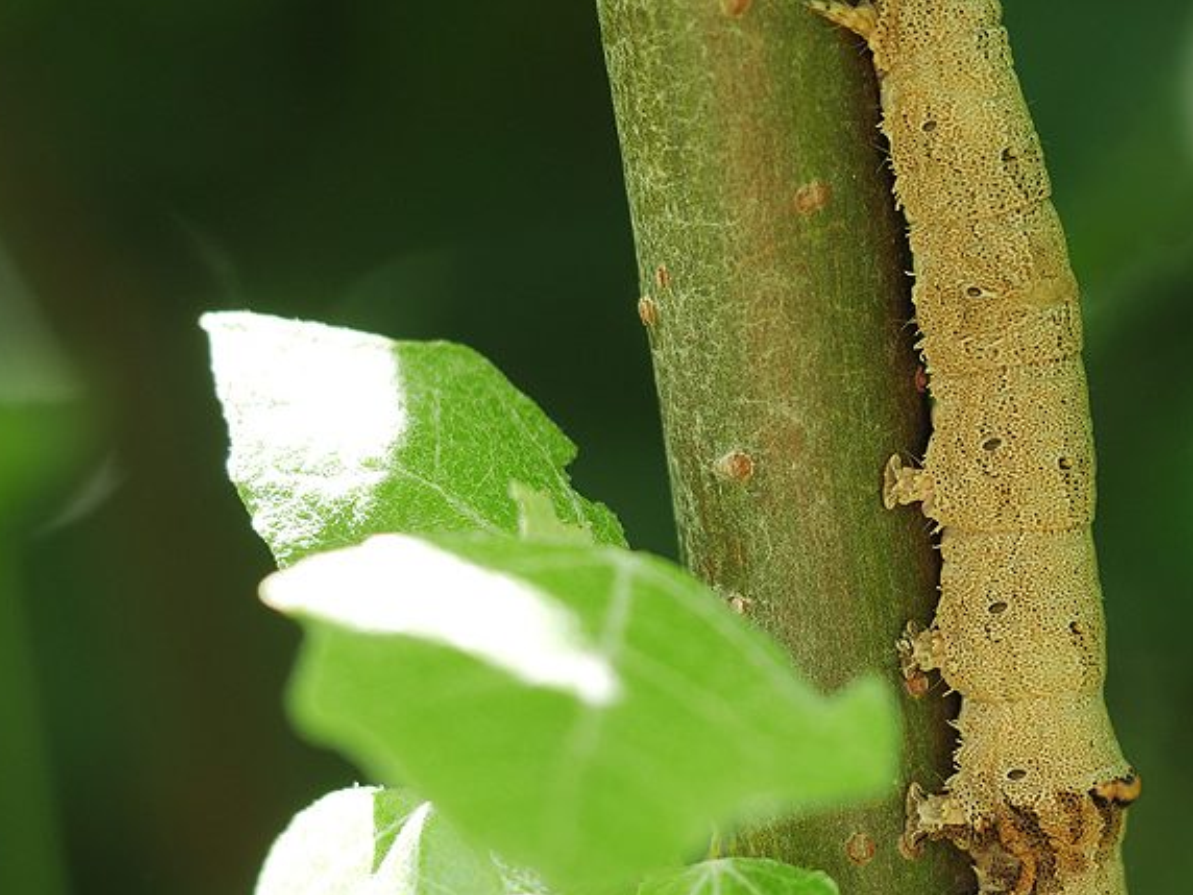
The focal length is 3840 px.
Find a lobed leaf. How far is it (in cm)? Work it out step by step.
Pixel: (572, 702)
Opposite edges: (261, 593), (887, 785)
Size in the image = sqrt((887 - 261)^2 + (785 - 593)^2) = 655 px
Physical size: about 2.0 cm
Depth = focal length * physical size / size in the image = 3840 * 2.0 / 655 = 11.7 cm
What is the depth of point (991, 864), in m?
0.162
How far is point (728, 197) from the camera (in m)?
0.149
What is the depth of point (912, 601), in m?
0.155
